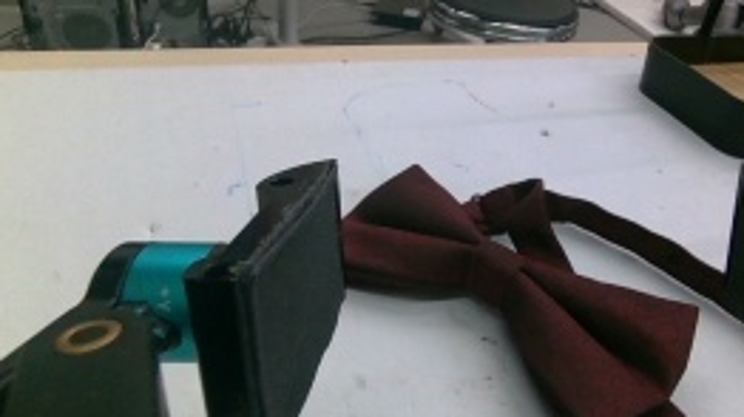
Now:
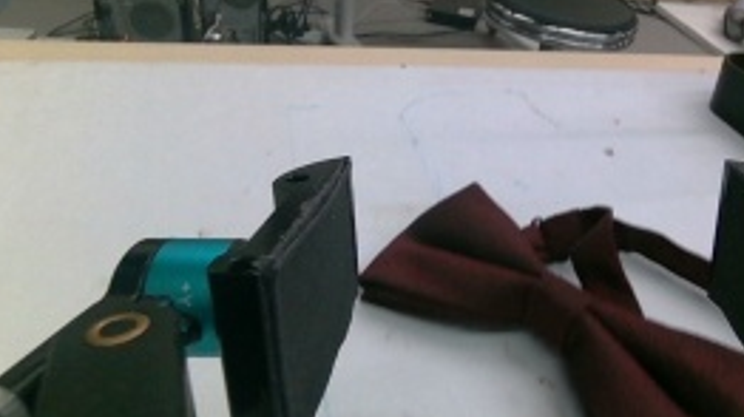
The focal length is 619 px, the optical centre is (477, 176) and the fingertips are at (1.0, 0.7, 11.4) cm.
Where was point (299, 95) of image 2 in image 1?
[243, 93]
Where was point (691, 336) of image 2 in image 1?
[616, 287]
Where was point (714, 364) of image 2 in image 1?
[636, 310]
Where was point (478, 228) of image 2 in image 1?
[421, 205]
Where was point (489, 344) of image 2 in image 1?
[435, 310]
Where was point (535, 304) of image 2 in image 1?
[475, 270]
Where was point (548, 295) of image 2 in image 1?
[486, 261]
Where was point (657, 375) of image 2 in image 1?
[585, 323]
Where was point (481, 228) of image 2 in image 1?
[423, 205]
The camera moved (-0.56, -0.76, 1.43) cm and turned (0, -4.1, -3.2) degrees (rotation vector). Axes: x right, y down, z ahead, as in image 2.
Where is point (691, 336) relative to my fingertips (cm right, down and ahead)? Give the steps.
In image 1: (616, 287)
Lens distortion: small
Without the rotation = (616, 287) rotated by (0, 4.1, 3.2) degrees = (657, 298)
Shift in y = 298 - 336 = -38 px
Pixels from centre = 298 - 176 = 122 px
Depth = (focal length × move down - pixels from centre × move ahead) / shift = (619 × (-0.76) - 122 × 1.43) / (-38) = (-470.44 - 174.46) / (-38) = -644.9 / (-38) = 17.0 cm
Right of the camera = (x - centre x) × depth / focal length = (691 - 477) × 17.0 / 619 = 5.9 cm
Down from the camera = (y - centre y) × depth / focal length = (336 - 176) × 17.0 / 619 = 4.4 cm
From the fingertips = (right, down, depth) - fingertips = (5.9, 4.4, 17.0) - (1.0, 0.7, 11.4) = (4.9, 3.7, 5.6) cm
Would the fingertips close on that exact spot? no
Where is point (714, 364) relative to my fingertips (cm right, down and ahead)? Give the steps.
In image 1: (636, 310)
Lens distortion: small
Without the rotation = (636, 310) rotated by (0, 4.1, 3.2) degrees = (676, 323)
Shift in y = 323 - 364 = -41 px
Pixels from centre = 323 - 176 = 147 px
Depth = (focal length × move down - pixels from centre × move ahead) / shift = (619 × (-0.76) - 147 × 1.43) / (-41) = (-470.44 - 210.21) / (-41) = -680.65 / (-41) = 16.6 cm
Right of the camera = (x - centre x) × depth / focal length = (714 - 477) × 16.6 / 619 = 6.4 cm
Down from the camera = (y - centre y) × depth / focal length = (364 - 176) × 16.6 / 619 = 5.0 cm
From the fingertips = (right, down, depth) - fingertips = (6.4, 5.0, 16.6) - (1.0, 0.7, 11.4) = (5.4, 4.3, 5.2) cm
Would the fingertips close on that exact spot? no
